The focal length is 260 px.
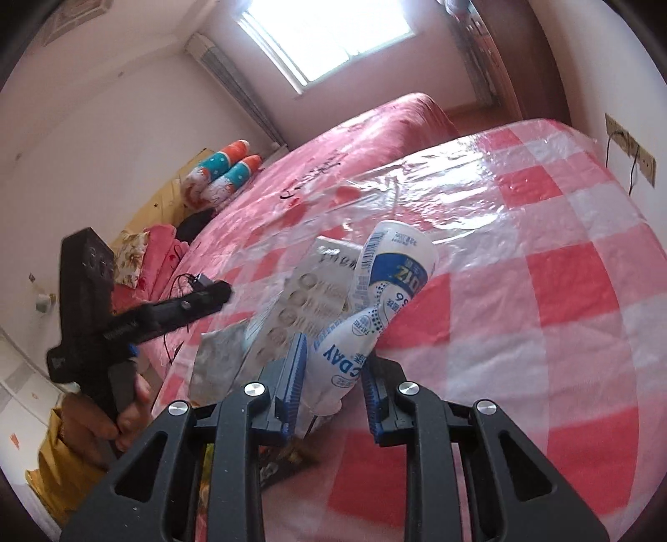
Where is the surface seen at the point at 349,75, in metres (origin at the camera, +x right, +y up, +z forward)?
(0.130, 1.915, 1.906)

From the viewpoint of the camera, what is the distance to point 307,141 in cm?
266.9

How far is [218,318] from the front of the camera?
1.154 feet

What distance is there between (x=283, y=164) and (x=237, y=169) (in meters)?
0.609

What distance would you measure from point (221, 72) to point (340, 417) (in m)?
3.353

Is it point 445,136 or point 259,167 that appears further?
point 259,167

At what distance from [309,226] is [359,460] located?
0.307 metres

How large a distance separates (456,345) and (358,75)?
8.561 feet

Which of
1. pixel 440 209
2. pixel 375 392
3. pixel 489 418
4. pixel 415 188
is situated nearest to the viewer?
pixel 489 418

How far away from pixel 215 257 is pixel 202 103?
2451 mm

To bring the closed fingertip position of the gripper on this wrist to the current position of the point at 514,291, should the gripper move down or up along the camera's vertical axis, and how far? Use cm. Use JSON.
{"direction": "up", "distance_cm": 2.7}

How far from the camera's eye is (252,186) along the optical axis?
70.80 inches

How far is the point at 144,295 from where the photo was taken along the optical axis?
1.303 meters

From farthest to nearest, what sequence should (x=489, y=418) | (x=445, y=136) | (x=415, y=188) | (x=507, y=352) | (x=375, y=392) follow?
1. (x=445, y=136)
2. (x=415, y=188)
3. (x=507, y=352)
4. (x=375, y=392)
5. (x=489, y=418)

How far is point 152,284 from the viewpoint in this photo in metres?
1.366

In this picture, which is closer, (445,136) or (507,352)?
(507,352)

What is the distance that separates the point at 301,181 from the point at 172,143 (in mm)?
2089

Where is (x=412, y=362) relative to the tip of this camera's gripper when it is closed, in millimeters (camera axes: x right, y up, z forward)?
(44, -16, 15)

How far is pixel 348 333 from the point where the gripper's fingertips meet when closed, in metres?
0.029

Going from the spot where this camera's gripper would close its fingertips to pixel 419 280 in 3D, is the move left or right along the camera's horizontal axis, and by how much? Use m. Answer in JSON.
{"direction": "right", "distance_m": 0.036}

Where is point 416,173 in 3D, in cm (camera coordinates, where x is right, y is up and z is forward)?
(9.9, 12.8, 29.0)

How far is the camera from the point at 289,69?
206.4cm

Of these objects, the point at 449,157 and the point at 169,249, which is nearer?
the point at 449,157

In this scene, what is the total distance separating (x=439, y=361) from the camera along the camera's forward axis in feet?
0.442

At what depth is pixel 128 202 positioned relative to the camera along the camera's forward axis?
1660 millimetres

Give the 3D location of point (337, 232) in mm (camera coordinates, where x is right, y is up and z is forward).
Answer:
(1, 52, 303)

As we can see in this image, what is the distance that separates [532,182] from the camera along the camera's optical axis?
16.8 centimetres
